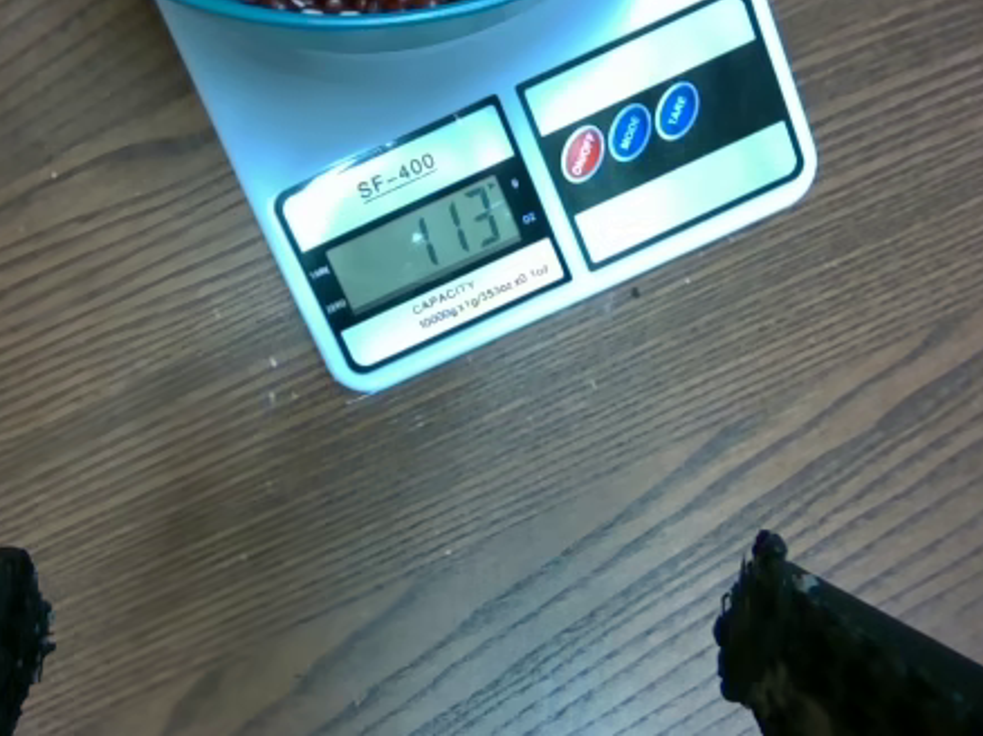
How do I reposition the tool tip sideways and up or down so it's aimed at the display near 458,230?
1.7 cm right / 0.8 cm up

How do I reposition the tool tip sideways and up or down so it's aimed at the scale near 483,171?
2.4 cm right / 2.3 cm up

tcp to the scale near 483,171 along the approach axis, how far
13.2 cm

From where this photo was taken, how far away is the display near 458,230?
20.5 cm

